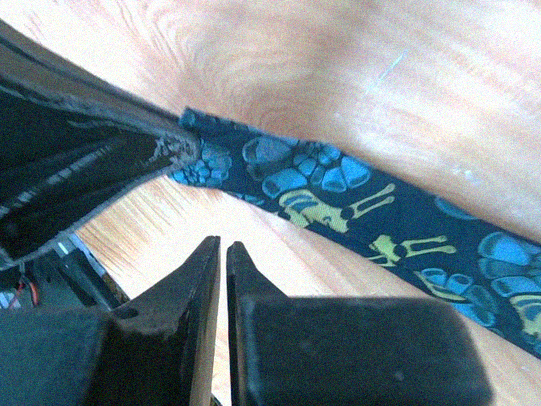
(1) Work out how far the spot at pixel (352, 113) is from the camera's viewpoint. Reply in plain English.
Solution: About 0.168 m from the camera.
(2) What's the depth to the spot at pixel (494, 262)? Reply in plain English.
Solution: Approximately 0.145 m.
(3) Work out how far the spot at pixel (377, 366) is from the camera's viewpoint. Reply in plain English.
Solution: About 0.031 m.
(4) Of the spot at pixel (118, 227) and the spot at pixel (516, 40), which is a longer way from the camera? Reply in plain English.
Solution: The spot at pixel (118, 227) sits farther back.
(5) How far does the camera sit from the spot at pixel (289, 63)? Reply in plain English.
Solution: Somewhere near 0.175 m.
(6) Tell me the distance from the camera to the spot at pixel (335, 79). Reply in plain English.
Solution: Approximately 0.168 m.
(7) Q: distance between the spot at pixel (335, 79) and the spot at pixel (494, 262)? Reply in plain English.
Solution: I'd say 0.099 m.
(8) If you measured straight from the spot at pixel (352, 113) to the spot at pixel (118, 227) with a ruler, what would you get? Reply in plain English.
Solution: About 0.173 m.
